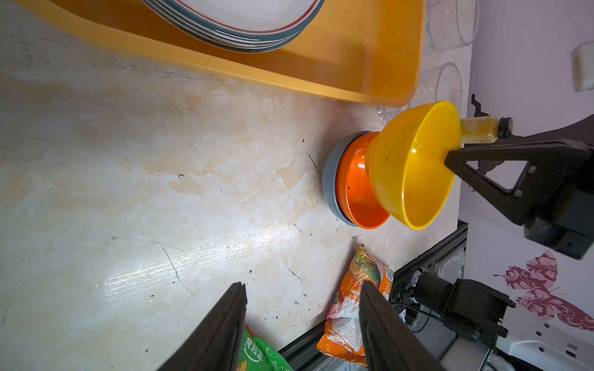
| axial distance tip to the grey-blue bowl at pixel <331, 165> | 16 centimeters |
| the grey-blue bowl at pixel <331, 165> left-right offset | 4 centimeters right |
